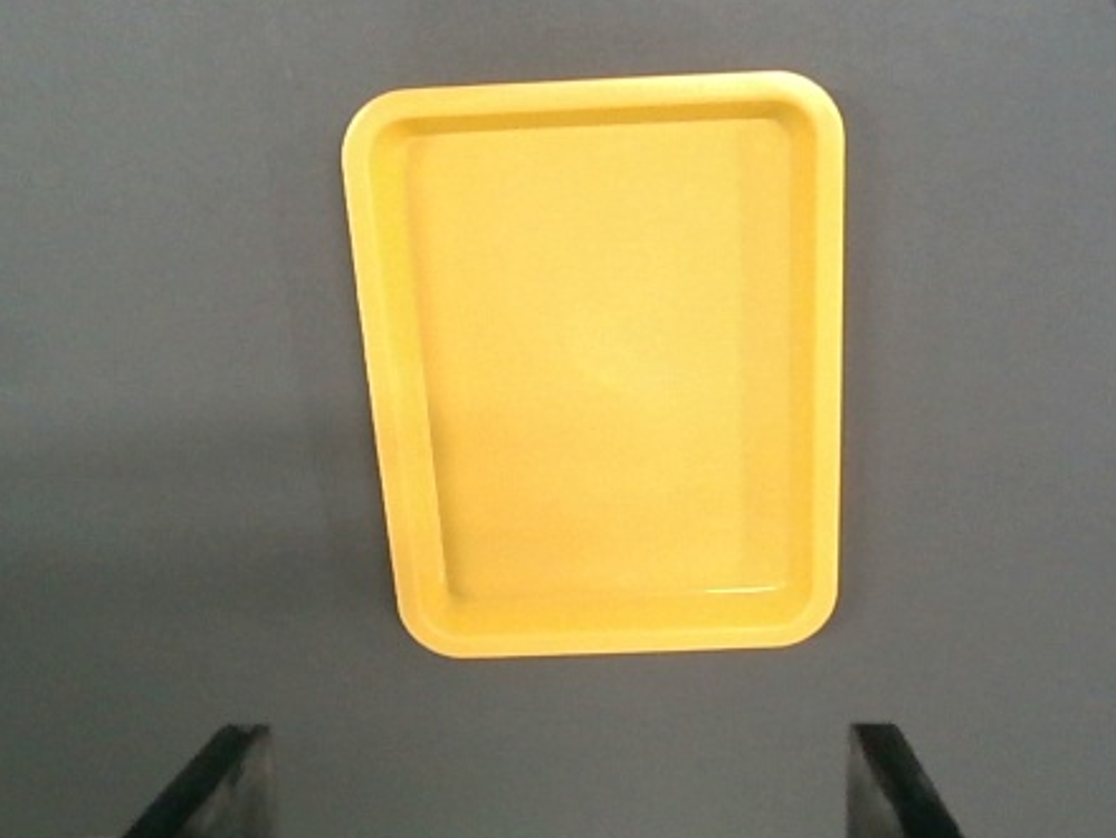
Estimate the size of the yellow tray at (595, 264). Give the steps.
Physical size ≈ 33.0 cm
Edges: (590, 81), (611, 651)
Size in the image = √((611 − 590)² + (651 − 81)²) = 570 px
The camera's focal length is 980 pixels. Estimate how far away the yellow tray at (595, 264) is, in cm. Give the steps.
Distance from the camera = focal length × physical size / size in the image = 980 × 33.0 / 570 = 56.7 cm
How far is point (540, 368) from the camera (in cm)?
57.7
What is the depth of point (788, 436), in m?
0.58
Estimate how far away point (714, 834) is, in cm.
67.0
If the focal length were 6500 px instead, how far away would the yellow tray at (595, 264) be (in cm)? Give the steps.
Distance from the camera = focal length × physical size / size in the image = 6500 × 33.0 / 570 = 376.3 cm
